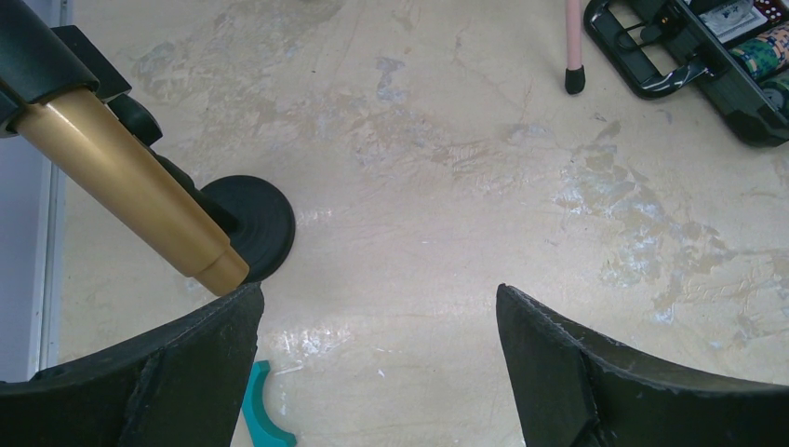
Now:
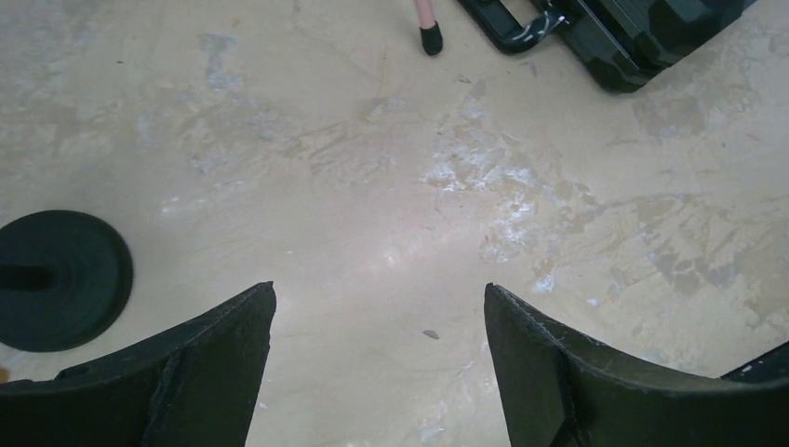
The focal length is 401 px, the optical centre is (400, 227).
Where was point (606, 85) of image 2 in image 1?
[745, 137]
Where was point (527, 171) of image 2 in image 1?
[654, 207]
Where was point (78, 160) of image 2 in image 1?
[269, 141]
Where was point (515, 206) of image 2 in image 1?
[640, 237]
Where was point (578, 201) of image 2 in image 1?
[705, 243]
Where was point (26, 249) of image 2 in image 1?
[224, 201]
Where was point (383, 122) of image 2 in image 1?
[522, 145]
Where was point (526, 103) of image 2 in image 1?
[658, 146]
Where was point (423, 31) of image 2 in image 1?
[569, 72]
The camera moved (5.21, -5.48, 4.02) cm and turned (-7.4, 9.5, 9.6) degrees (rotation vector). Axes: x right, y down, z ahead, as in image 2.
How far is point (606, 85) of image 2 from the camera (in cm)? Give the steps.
Match in image 1: (745, 137)
Lens distortion: small
With the camera's turn undone = (745, 137) rotated by (7.4, -9.5, -9.6) degrees = (633, 47)
Disparity in y = 47 - 85 = -38 px
Pixels from centre = 47 - 227 = -180 px
Depth = (focal length · move down - pixels from centre · move ahead) / disparity = (401 · (-5.48) - (-180) · 4.02) / (-38) = (-2197.48 - (-723.6)) / (-38) = -1473.88 / (-38) = 38.8 cm
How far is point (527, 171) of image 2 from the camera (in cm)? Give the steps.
Match in image 1: (654, 207)
Lens distortion: small
With the camera's turn undone = (654, 207) rotated by (7.4, -9.5, -9.6) degrees = (563, 124)
Disparity in y = 124 - 171 = -47 px
Pixels from centre = 124 - 227 = -103 px
Depth = (focal length · move down - pixels from centre · move ahead) / disparity = (401 · (-5.48) - (-103) · 4.02) / (-47) = (-2197.48 - (-414.06)) / (-47) = -1783.42 / (-47) = 37.9 cm
